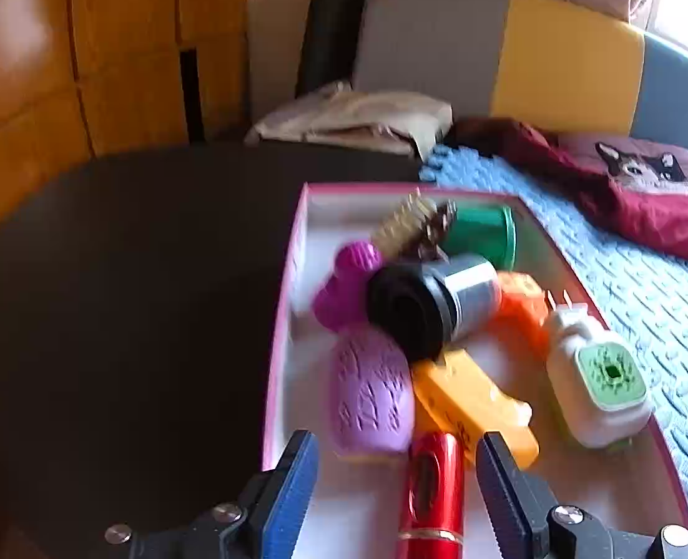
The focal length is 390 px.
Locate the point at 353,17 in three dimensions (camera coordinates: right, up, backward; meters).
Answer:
(-0.002, 0.770, -0.926)

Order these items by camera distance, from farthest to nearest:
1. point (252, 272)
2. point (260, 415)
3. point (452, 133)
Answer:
1. point (452, 133)
2. point (252, 272)
3. point (260, 415)

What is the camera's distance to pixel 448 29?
2.680 ft

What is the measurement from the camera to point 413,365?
0.592ft

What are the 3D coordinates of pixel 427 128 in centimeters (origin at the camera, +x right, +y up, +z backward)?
(13.8, 27.0, -62.9)

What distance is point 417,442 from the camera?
0.151m

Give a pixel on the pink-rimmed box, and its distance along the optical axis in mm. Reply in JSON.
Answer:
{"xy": [281, 352], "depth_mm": 186}

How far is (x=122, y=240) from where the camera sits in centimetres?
35.4

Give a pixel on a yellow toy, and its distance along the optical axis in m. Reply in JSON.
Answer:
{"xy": [471, 401], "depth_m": 0.156}

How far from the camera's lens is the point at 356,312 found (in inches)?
8.39

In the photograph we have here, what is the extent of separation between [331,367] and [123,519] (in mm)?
139

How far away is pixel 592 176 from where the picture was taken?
0.371 meters

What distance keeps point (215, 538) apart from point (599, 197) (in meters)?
0.453

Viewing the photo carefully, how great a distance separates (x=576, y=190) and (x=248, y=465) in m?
0.439

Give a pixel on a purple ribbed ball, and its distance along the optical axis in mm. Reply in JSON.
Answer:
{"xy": [371, 397], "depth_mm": 159}

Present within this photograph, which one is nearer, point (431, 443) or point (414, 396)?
point (431, 443)

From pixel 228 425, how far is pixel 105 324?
0.150m

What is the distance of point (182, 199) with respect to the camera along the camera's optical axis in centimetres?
41.1

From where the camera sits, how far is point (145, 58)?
0.806 meters

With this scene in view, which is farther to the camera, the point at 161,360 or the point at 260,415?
the point at 161,360
